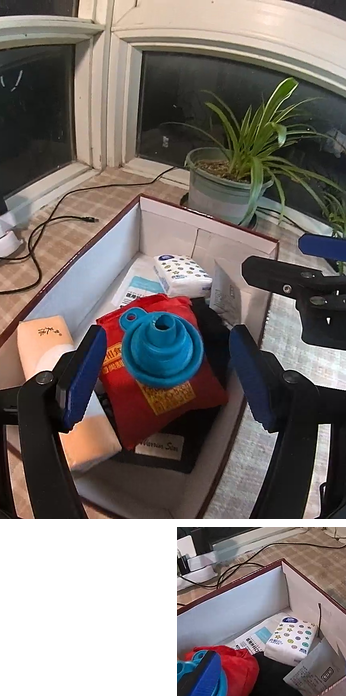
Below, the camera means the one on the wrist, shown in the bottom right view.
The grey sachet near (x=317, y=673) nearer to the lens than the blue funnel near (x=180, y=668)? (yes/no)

No.

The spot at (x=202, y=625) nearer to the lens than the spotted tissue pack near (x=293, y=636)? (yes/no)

No.

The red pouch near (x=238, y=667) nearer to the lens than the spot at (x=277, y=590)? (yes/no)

Yes.

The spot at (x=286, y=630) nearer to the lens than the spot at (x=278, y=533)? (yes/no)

Yes.

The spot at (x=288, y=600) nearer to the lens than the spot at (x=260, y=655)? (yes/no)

No.

